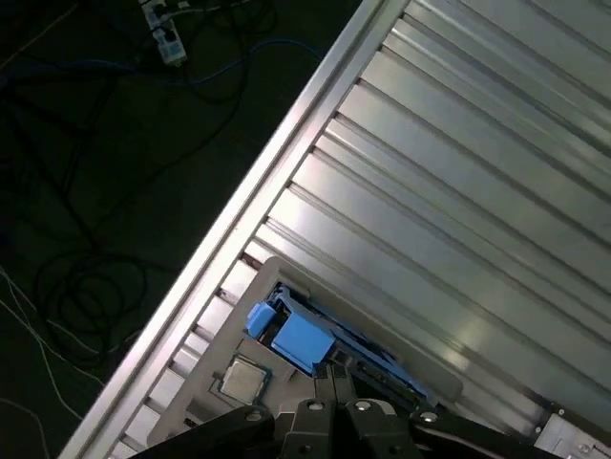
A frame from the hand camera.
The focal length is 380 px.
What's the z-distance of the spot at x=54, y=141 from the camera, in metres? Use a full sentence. The spot at x=54, y=141 sits 1.16 m from the camera.
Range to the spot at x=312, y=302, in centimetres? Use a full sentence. In camera coordinates, the spot at x=312, y=302 has a depth of 34 cm.
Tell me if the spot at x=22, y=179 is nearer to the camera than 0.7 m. No
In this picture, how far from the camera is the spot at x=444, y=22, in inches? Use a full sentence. Relative to the camera, the spot at x=444, y=22 sits at a depth of 14 in.
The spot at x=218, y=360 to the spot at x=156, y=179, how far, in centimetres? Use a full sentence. The spot at x=218, y=360 and the spot at x=156, y=179 sit about 96 cm from each other.
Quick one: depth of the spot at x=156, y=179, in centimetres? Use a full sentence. The z-distance from the camera to the spot at x=156, y=179 is 117 cm.
